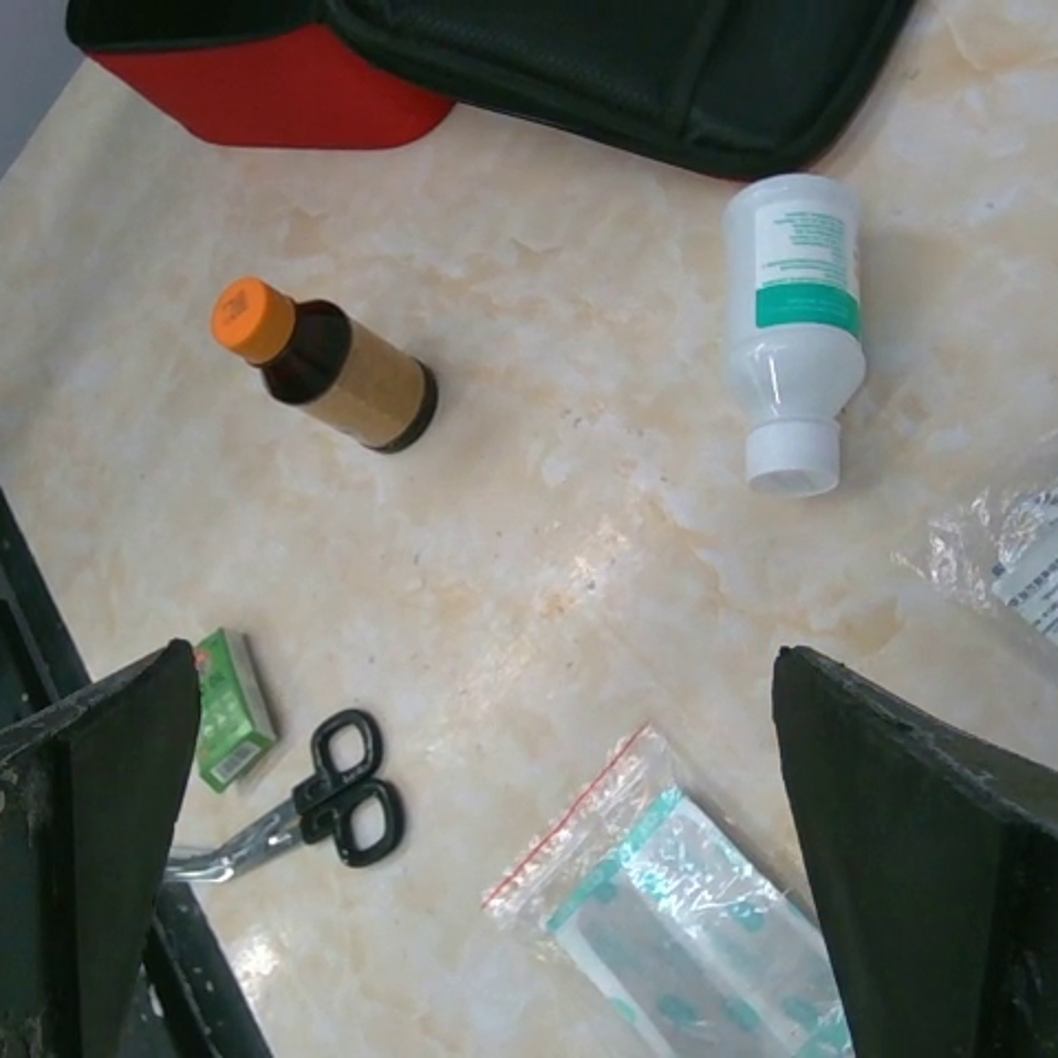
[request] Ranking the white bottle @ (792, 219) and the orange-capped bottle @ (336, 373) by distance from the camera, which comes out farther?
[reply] orange-capped bottle
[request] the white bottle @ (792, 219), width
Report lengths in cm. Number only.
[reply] 4.0
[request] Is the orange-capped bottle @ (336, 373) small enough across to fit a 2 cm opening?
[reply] No.
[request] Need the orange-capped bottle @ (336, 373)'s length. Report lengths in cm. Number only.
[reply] 10.1
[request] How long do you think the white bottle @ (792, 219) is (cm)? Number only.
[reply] 10.4
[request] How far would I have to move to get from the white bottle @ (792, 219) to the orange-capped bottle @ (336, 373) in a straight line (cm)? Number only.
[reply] 17.4
